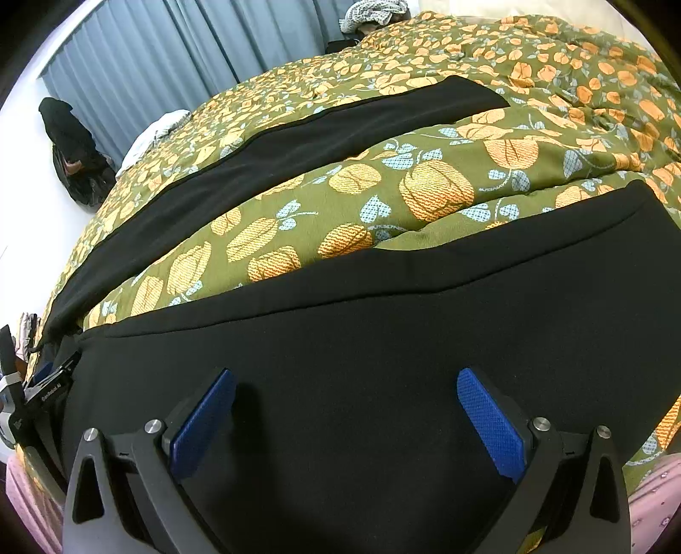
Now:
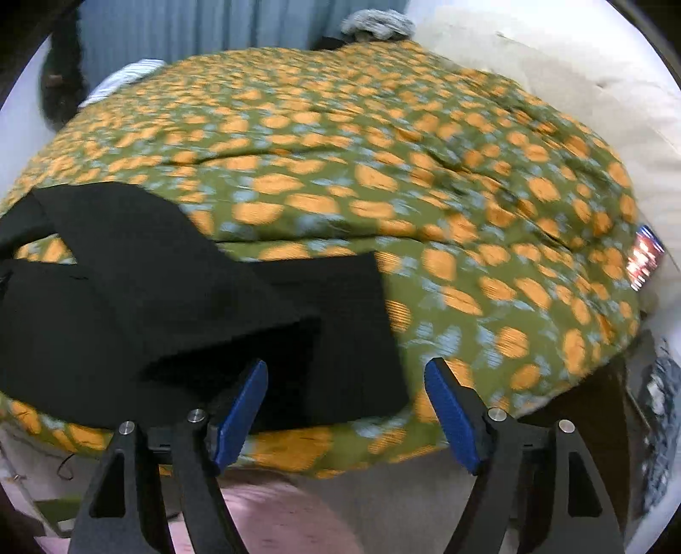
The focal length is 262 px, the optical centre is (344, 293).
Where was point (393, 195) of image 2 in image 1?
[581, 133]
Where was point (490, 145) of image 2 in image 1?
[589, 79]
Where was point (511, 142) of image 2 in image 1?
[603, 72]
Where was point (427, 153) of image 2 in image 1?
[556, 94]
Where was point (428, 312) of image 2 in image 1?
out of view
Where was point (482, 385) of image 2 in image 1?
out of view
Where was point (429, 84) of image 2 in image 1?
[490, 37]
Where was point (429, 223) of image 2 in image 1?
[627, 154]
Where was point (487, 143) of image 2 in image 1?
[586, 77]
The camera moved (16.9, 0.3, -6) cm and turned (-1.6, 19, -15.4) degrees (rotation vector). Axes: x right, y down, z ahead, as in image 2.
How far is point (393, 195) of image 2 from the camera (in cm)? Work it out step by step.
In image 1: (581, 133)
Lens distortion: too large to triangulate
Depth ~ 27.4 cm
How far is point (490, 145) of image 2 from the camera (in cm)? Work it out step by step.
In image 1: (589, 79)
Lens distortion: too large to triangulate
Depth ~ 34.7 cm
